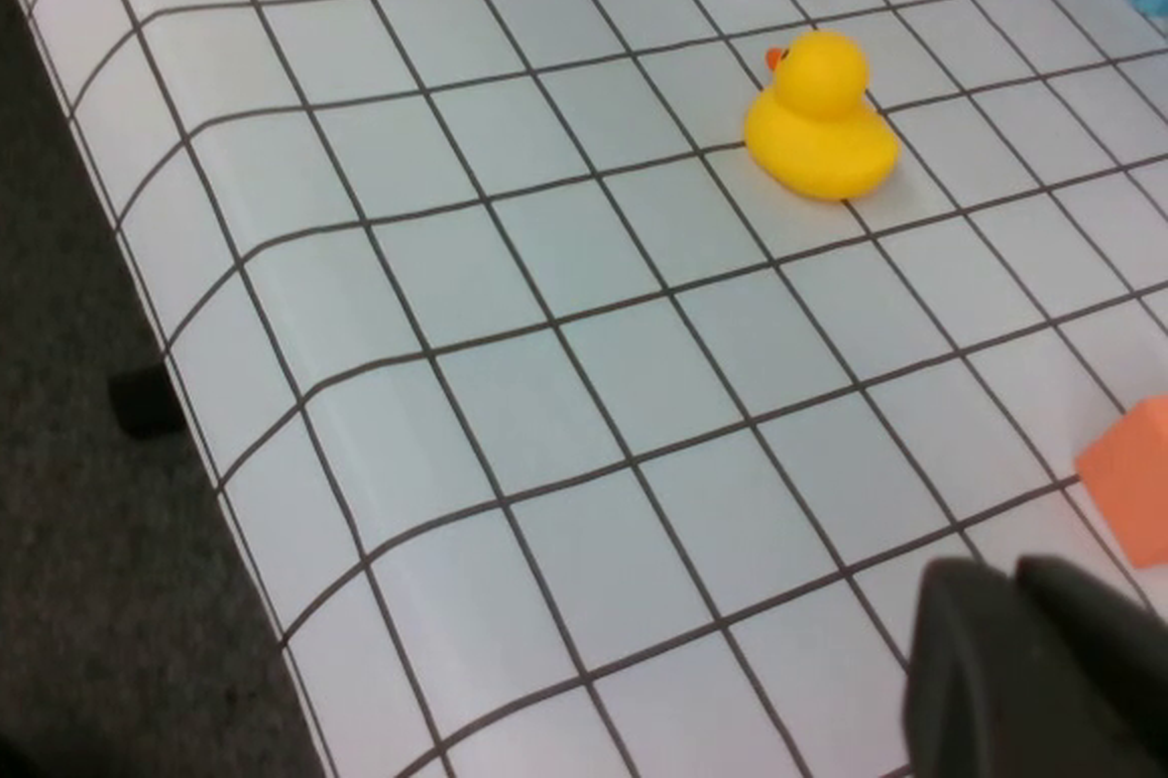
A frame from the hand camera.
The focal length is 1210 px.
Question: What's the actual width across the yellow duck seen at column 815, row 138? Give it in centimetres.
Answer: The real width of the yellow duck seen at column 815, row 138 is roughly 3.9 cm.

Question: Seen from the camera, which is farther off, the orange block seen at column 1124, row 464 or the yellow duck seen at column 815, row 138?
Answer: Comparing how far the orange block seen at column 1124, row 464 and the yellow duck seen at column 815, row 138 are from the camera, the farther is the yellow duck.

